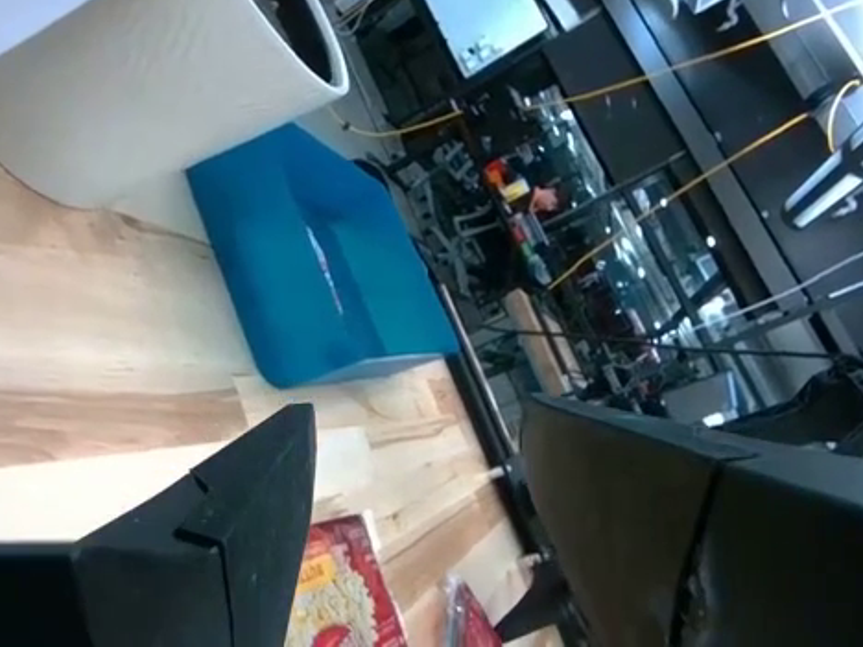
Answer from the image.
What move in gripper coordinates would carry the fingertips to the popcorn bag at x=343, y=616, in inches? 0.7 inches to the left, then 7.7 inches down, then 5.6 inches forward
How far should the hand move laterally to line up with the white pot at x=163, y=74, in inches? 3.3 inches to the left
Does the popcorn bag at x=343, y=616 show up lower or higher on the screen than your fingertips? lower
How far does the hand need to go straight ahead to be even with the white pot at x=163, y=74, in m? approximately 0.142 metres
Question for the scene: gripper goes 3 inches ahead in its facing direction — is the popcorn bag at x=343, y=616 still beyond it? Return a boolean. true
